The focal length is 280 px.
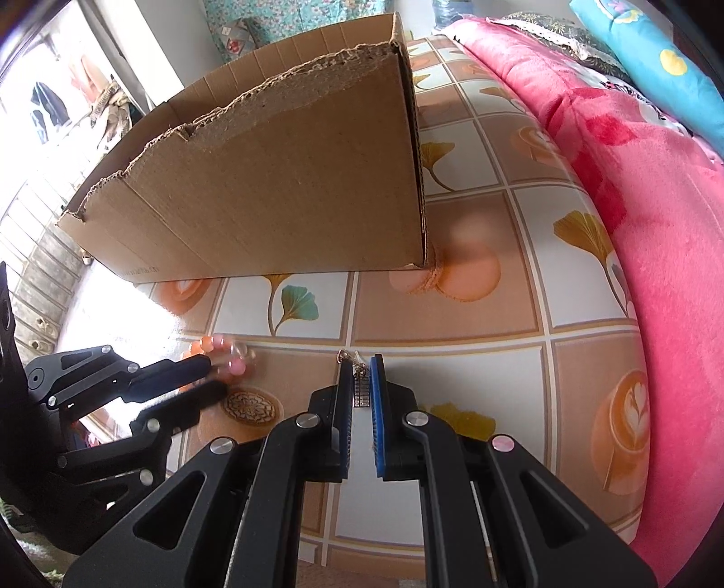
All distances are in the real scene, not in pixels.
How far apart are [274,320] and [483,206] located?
14.4 cm

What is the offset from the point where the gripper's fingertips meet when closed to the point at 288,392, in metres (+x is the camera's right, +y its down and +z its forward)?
(-0.037, 0.011, 0.004)

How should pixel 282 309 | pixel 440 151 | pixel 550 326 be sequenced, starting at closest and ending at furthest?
pixel 550 326 → pixel 282 309 → pixel 440 151

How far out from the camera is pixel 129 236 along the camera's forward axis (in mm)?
140

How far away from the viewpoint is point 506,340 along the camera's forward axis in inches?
4.52

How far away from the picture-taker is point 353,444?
113 millimetres

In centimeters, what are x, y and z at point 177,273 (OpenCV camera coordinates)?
(-14.4, -2.0, 18.6)

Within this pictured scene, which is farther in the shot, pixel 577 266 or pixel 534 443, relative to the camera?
pixel 577 266

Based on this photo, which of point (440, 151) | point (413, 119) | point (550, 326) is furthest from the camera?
point (440, 151)

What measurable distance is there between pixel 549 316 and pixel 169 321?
249 mm

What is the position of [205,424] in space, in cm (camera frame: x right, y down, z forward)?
(-9.1, 7.4, 13.3)

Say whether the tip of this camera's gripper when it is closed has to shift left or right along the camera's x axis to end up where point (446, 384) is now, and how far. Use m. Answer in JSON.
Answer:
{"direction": "right", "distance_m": 0.038}

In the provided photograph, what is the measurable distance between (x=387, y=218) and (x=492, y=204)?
8.3 centimetres

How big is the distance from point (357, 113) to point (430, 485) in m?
0.11

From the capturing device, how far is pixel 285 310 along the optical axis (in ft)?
0.52

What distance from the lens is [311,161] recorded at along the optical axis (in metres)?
0.09

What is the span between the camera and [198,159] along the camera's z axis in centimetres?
8.9

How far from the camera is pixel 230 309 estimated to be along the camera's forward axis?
0.17 m

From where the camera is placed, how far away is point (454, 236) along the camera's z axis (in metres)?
0.15

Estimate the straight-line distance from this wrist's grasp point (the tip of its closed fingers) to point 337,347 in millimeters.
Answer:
20

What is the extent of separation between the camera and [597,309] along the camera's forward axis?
0.331 ft

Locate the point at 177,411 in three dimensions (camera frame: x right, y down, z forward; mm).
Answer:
(-92, 57, 110)

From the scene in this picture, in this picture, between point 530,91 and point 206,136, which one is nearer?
point 206,136

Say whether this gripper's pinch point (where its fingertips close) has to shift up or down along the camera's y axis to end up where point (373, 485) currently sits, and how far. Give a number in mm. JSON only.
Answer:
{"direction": "down", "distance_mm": 45}

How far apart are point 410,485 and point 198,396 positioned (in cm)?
11.3

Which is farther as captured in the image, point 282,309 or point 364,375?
point 282,309

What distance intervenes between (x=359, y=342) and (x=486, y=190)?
12.6 cm
